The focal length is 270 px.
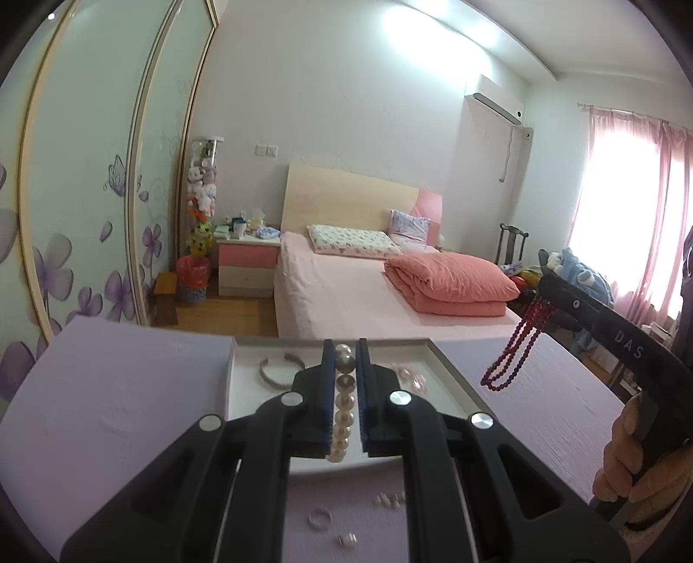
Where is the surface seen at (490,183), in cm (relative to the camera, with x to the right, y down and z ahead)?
(166.3, -113.7, 258.9)

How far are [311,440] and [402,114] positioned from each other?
2581 mm

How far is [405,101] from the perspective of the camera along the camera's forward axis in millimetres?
1988

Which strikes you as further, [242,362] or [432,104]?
[432,104]

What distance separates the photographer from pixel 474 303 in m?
1.34

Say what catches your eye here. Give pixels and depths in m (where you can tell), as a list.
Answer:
- bed (346,295): 1.341 m
- open silver bangle (277,372)
- pink nightstand (247,264): 1.861 m
- silver ring (319,517)
- shallow white tray (450,376): 0.379 m
- lavender-covered table (113,415)

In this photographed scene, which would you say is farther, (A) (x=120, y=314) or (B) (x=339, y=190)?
(B) (x=339, y=190)

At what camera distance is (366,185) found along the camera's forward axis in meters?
2.17

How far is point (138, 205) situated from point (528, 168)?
3.74m

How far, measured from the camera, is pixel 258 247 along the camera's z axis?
1.83 meters

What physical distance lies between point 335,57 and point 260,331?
89.63 inches

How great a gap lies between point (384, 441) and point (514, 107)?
3446 millimetres

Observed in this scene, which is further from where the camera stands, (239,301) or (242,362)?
(239,301)

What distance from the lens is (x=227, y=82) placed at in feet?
5.03

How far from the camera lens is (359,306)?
1260 mm

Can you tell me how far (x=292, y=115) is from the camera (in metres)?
1.82

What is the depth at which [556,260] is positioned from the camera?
1702mm

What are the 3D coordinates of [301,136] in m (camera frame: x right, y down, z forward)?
(-0.361, -1.189, 1.917)
